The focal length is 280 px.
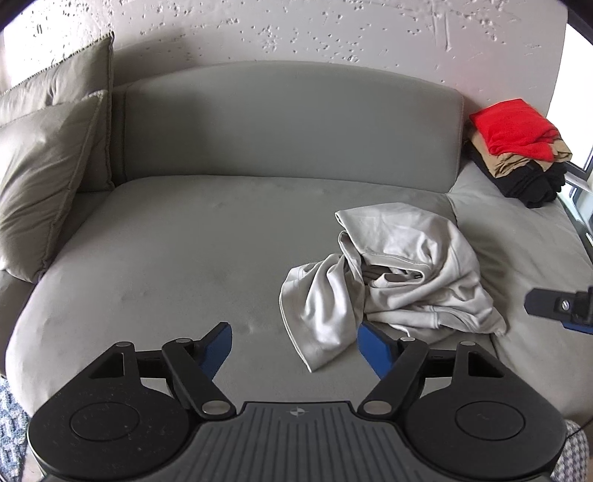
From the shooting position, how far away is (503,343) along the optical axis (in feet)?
0.997

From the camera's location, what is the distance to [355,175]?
22.48 inches

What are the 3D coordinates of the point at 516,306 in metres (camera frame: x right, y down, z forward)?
(0.323, 0.067, 0.318)

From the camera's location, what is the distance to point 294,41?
51.4 centimetres

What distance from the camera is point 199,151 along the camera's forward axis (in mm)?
583

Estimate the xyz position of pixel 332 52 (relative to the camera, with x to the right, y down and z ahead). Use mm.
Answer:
(75, -507, 525)

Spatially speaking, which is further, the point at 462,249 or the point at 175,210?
the point at 175,210

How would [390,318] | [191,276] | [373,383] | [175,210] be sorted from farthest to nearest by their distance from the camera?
[175,210] → [191,276] → [390,318] → [373,383]

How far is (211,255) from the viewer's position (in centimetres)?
40.8

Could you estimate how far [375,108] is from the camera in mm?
508

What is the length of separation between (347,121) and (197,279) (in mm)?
432

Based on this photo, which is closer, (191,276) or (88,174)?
(191,276)

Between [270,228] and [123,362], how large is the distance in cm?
38.7

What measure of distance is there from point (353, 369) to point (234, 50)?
743 millimetres

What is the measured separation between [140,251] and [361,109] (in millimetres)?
515

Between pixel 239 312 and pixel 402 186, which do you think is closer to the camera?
pixel 239 312

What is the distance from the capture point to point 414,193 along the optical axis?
1.759 feet

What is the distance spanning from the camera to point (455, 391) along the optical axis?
6.1 centimetres

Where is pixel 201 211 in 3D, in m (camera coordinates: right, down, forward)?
(-0.187, -0.093, 0.485)

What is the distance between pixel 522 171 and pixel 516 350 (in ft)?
1.201

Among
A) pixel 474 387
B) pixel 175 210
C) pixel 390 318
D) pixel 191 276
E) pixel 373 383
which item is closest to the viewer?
pixel 474 387

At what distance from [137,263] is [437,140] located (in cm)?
64.1

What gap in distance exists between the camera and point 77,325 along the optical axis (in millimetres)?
298
